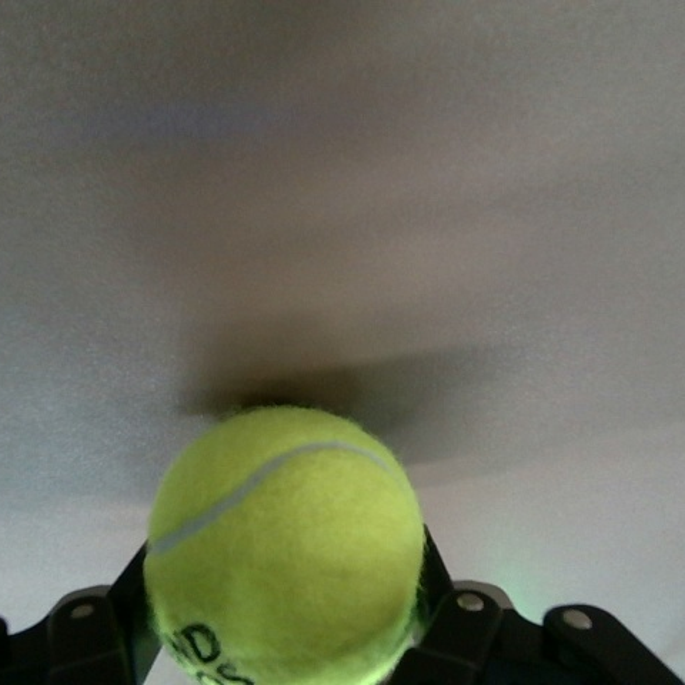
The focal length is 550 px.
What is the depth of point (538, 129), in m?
0.088
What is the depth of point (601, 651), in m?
0.095
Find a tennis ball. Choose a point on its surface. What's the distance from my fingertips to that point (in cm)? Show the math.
Where the fingertips would meet: pixel (290, 545), depth ≈ 16.4 cm
Tennis ball: pixel (287, 534), depth ≈ 10.1 cm
Forward = object depth − fingertip depth = 10.1 − 16.4 = -6.3 cm
Right of the fingertips ≈ 0.3 cm
Down from the fingertips ≈ -2.5 cm
Straight-line distance = √(forward² + right² + down²) = √((-6.3)² + 0.3² + (-2.5)²) = 6.8 cm
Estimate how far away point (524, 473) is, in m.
0.171
